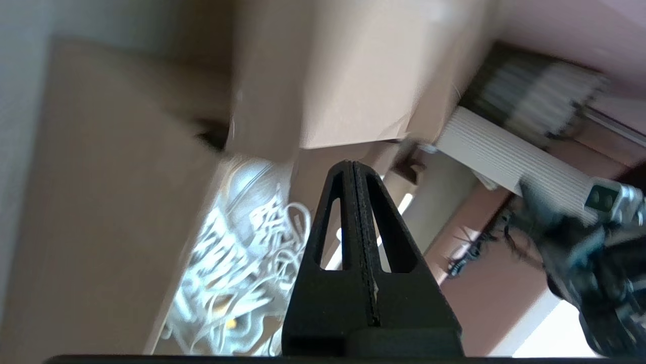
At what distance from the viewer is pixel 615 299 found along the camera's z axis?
0.32m

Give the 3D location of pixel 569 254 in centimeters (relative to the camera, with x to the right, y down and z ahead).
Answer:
(27.4, 7.5, 35.7)

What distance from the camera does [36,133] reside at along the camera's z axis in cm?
18.8

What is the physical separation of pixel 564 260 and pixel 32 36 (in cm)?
48.6

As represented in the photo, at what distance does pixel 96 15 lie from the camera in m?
0.18

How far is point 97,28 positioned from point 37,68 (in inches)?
1.50

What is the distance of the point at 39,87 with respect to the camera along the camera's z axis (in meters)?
0.18

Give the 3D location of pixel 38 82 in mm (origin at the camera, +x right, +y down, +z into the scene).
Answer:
(-154, -56, 178)

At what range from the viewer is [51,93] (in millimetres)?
183

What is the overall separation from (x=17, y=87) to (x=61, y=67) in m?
0.02

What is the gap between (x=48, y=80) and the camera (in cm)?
18.1

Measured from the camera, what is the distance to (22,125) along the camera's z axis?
7.16 inches

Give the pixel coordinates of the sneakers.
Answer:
(243,253)

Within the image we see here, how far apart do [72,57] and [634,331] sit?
50.0cm

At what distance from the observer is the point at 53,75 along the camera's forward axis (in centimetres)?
18.0
